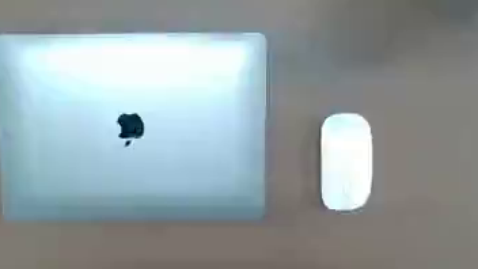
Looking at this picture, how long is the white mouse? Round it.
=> 11 cm
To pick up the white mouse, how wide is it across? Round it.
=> 6 cm
